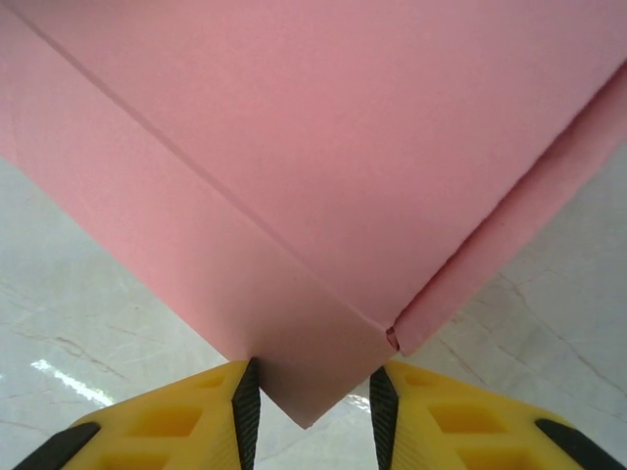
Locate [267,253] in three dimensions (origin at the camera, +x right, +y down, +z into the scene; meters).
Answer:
(-0.008, 0.003, 0.077)

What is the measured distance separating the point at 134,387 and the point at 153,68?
0.111m

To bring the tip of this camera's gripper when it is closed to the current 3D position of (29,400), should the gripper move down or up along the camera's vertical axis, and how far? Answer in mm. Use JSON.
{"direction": "down", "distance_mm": 31}

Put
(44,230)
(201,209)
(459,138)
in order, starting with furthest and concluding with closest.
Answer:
(44,230) > (201,209) > (459,138)

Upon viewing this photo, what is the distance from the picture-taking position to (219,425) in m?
0.061

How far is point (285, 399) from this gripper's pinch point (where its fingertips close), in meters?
0.009

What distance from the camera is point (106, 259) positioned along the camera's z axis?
13.6 cm

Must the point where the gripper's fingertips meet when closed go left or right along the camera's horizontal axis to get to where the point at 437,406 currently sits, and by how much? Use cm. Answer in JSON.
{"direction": "right", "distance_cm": 2.2}

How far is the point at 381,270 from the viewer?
67 millimetres

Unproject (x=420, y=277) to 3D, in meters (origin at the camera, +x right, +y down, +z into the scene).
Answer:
(0.019, 0.007, 0.065)

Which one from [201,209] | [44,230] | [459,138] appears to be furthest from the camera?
[44,230]

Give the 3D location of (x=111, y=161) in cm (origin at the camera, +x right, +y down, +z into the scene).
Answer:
(-4.7, -1.8, 9.0)

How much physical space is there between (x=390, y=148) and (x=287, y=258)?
2.8 cm

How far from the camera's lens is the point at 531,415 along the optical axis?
6.3 centimetres

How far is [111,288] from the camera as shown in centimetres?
13.7

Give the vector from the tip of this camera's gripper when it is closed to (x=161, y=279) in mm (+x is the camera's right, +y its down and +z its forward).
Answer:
(-40, -24, 7)

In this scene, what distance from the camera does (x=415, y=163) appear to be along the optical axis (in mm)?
63

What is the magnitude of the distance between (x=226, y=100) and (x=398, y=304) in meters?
0.049

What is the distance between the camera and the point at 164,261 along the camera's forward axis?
0.316 feet

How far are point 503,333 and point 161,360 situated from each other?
0.109 metres

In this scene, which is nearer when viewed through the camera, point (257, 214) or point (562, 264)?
point (257, 214)

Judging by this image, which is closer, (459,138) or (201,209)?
(459,138)

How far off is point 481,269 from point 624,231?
57 millimetres

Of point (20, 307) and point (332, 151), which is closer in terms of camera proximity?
point (332, 151)

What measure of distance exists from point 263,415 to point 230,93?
0.326 ft

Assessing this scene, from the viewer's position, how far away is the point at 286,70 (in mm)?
66

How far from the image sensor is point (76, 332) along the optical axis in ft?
0.469
